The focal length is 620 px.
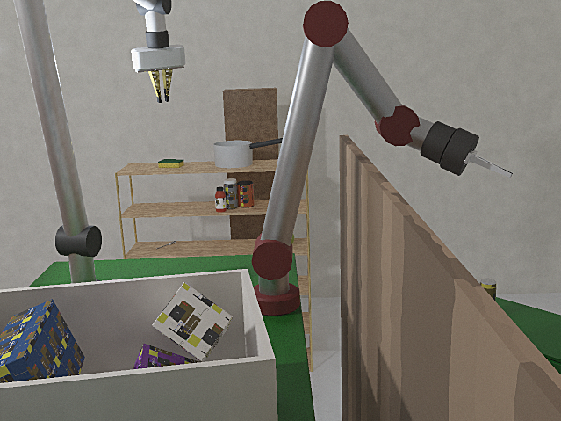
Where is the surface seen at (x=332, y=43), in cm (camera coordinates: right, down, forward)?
(9.0, -29.0, 108.5)

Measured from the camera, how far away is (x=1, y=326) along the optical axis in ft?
3.055

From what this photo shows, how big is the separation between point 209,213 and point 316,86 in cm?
164.3

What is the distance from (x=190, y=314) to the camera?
2.551ft

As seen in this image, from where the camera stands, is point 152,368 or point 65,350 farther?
point 65,350

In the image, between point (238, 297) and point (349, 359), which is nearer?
point (238, 297)

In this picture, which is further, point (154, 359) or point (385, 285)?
point (385, 285)

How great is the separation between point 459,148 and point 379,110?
16.7cm

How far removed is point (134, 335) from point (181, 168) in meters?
1.801

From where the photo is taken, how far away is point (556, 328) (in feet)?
6.681

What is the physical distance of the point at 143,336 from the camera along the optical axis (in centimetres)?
97.0

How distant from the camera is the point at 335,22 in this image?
1076 mm

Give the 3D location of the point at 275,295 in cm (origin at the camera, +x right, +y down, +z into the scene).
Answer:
(-1.0, 16.7, 122.1)

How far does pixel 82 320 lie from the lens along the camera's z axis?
948 millimetres

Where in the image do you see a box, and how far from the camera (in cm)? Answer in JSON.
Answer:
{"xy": [193, 322], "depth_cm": 77.5}

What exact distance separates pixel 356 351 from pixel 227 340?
42.0 centimetres

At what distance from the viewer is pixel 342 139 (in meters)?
1.452

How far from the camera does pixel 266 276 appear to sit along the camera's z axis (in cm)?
119.8
